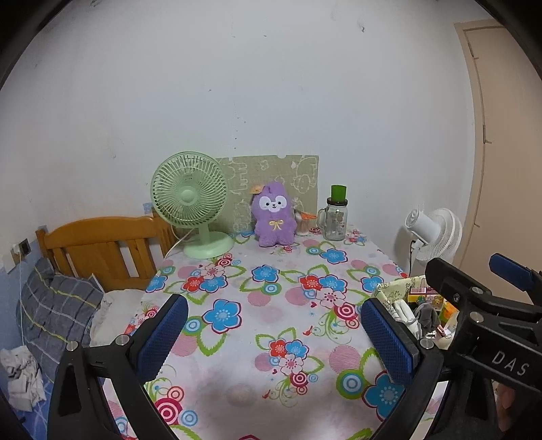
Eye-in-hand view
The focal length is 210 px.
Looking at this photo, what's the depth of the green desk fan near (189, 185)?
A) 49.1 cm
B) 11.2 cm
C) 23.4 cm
A) 49.1 cm
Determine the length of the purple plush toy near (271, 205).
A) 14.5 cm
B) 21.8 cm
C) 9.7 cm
B) 21.8 cm
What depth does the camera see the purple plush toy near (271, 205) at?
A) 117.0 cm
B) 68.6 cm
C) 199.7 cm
B) 68.6 cm
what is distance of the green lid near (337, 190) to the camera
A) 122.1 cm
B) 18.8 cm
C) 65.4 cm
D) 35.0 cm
C) 65.4 cm
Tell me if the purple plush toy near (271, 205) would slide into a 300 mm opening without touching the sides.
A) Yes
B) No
A) Yes
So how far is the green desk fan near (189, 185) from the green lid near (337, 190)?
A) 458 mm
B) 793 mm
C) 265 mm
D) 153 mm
A) 458 mm
